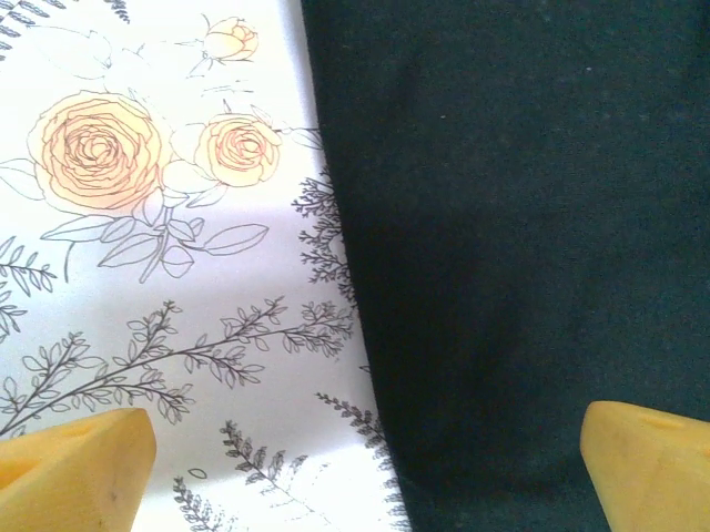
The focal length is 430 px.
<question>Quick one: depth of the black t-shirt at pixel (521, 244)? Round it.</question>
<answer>About 0.16 m</answer>
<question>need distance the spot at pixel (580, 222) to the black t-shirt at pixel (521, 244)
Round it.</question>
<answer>About 0.03 m</answer>
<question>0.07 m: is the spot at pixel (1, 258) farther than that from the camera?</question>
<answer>Yes</answer>
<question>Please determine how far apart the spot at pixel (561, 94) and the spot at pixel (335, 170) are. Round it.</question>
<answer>About 0.11 m</answer>
